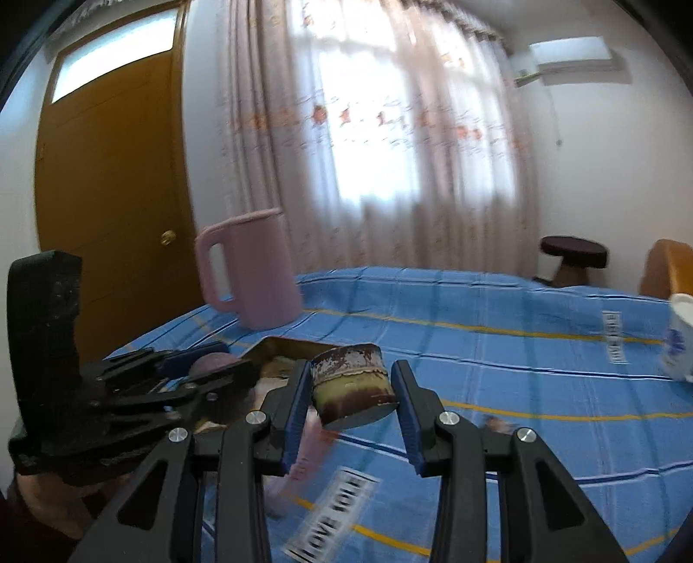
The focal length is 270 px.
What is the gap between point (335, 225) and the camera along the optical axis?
3.732ft

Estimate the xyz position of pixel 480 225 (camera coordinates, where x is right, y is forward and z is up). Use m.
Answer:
(0.881, 1.597, 0.489)

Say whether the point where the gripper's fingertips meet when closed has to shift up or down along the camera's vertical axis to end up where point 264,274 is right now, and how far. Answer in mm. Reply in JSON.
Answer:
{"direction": "up", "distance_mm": 79}

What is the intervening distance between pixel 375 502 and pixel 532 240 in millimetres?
2491

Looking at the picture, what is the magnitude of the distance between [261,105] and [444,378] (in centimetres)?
115.5

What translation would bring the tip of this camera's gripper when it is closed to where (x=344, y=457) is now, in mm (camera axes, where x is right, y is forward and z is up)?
(-6, 80, -107)

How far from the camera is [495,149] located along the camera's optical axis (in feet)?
5.082

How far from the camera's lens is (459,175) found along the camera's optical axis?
1.398 metres

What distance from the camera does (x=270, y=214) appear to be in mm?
436

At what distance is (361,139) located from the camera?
3.642 feet

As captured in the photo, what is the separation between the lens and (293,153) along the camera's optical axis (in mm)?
969

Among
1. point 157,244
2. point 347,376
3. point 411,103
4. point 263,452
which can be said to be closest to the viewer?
point 263,452

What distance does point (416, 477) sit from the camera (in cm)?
17.9

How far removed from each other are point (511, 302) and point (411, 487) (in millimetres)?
308

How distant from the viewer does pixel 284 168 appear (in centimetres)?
98.2

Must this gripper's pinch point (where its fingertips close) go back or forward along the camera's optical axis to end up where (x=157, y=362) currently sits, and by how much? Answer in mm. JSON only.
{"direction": "forward", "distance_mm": 22}

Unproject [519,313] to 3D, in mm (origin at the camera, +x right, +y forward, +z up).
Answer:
(257, 343, -23)

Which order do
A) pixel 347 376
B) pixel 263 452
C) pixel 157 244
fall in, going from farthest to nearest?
pixel 157 244
pixel 347 376
pixel 263 452

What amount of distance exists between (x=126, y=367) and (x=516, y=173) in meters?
2.366

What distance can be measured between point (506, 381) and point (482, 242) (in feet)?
5.396

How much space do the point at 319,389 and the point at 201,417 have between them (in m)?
0.069

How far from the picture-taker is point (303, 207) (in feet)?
3.476

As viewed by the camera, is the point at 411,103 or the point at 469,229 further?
the point at 469,229

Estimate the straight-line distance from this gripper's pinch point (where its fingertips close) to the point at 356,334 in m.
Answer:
0.291

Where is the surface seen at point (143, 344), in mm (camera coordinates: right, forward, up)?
(-403, 400, -91)

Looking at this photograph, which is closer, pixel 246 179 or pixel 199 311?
pixel 199 311

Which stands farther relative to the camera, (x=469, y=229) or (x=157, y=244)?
(x=469, y=229)
